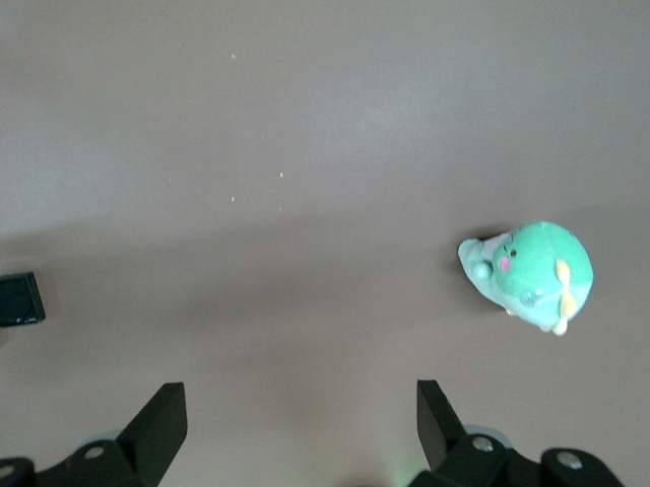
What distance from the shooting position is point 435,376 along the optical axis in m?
0.645

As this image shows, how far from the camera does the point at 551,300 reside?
43.0 centimetres

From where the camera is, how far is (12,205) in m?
0.603

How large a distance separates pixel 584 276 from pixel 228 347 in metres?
0.512

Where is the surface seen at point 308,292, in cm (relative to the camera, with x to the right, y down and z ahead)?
(-3.0, 7.5, 62.1)

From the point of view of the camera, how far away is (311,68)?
0.554 m

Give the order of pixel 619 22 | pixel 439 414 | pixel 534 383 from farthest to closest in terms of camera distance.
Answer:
pixel 534 383 → pixel 619 22 → pixel 439 414

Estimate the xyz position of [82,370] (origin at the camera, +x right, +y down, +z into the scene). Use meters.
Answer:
(-0.414, 0.213, 0.658)

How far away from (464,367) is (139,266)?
54.8 centimetres

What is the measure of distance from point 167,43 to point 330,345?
513 millimetres

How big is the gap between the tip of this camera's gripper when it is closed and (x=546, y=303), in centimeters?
37.1

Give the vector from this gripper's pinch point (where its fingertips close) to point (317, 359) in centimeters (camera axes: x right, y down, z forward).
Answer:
(-0.6, 12.8, 48.0)

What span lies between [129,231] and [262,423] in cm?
38.6

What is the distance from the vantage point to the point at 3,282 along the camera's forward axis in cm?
61.2

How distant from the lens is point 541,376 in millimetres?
641

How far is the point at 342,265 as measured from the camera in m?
0.611

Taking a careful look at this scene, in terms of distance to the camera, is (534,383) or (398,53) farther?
(534,383)

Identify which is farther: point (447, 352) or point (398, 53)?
point (447, 352)

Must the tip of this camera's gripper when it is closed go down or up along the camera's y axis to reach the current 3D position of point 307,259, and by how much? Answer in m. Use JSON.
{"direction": "up", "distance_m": 0.038}

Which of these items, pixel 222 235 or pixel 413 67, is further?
pixel 222 235

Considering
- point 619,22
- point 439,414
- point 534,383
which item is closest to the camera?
point 439,414

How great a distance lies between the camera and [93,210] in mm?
602

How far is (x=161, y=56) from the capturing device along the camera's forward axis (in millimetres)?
555

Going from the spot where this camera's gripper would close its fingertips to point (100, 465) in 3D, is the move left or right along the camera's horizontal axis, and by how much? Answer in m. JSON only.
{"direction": "left", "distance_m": 0.047}

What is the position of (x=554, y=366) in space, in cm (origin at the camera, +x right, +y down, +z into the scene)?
(37.0, 19.9, 63.7)

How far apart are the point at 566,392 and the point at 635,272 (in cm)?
22.2

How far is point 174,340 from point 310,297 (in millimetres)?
237
